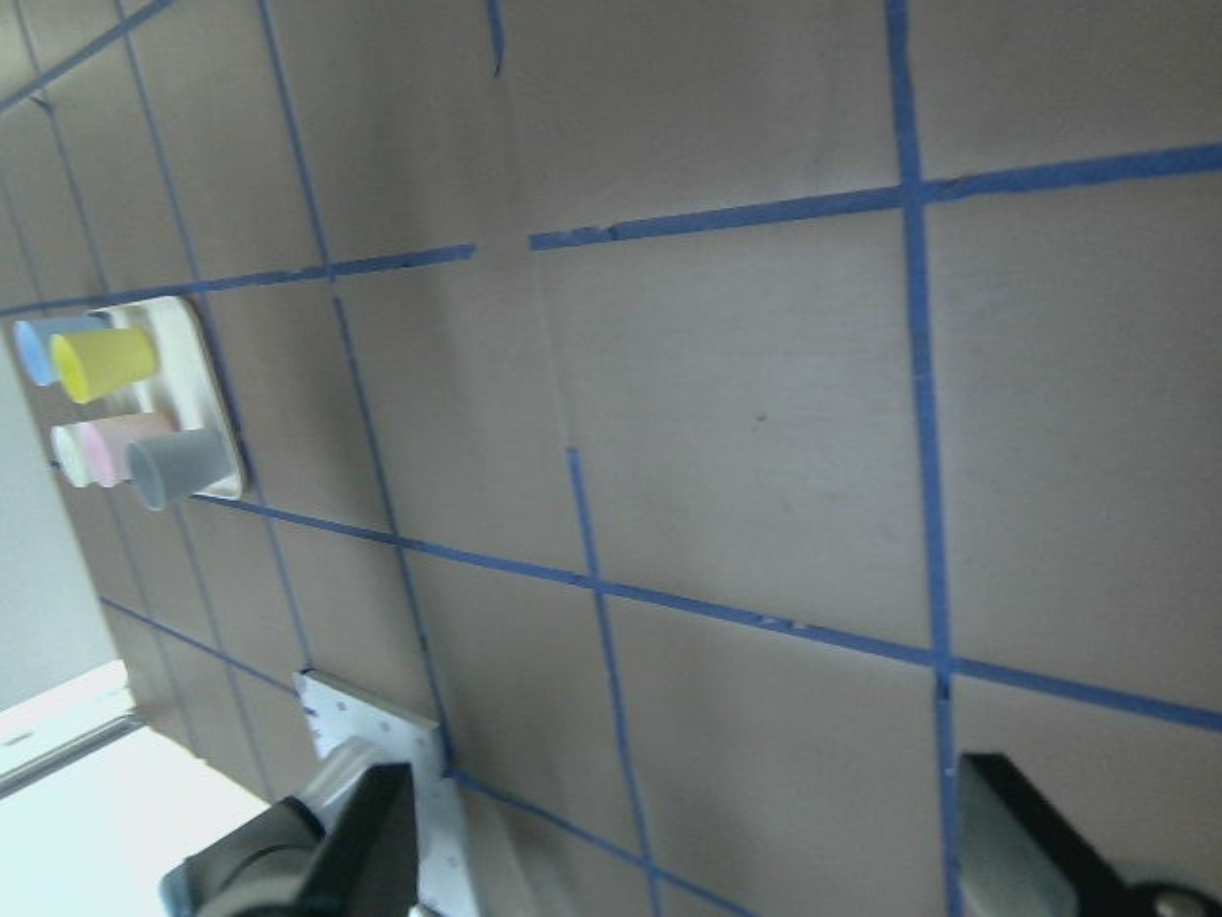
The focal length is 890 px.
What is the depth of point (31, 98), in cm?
99.5
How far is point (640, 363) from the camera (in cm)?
53.5
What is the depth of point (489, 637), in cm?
73.6
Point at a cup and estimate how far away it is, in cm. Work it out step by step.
Location: (96, 362)
Endpoints: (96, 332), (115, 388)
Apparent size = √((115 − 96)² + (388 − 332)²) = 59 px
True size ≈ 6.2 cm
Depth = focal length × true size ÷ apparent size = 890 × 6.2 ÷ 59 = 93.5 cm
